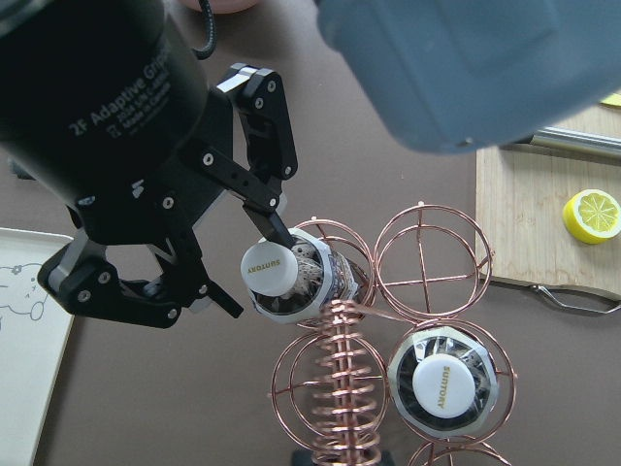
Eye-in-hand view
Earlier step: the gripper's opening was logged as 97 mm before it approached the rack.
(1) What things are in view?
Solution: A black robot gripper, a copper wire rack, two bottles with white caps, a wooden board, a lemon-like yellow item, a blurry light blue object and part of a white board with a drawing.
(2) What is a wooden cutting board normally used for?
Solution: Chopping and preparing food.
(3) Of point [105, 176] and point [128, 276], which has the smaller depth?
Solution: point [105, 176]
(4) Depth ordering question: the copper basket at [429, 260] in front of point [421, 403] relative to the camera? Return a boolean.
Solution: false
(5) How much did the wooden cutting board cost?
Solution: Can't tell from the photo.
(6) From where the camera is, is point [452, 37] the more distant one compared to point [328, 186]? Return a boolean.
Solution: false
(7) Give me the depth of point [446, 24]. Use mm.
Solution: 151 mm
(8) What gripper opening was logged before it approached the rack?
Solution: The logged gripper opening was 97 mm.
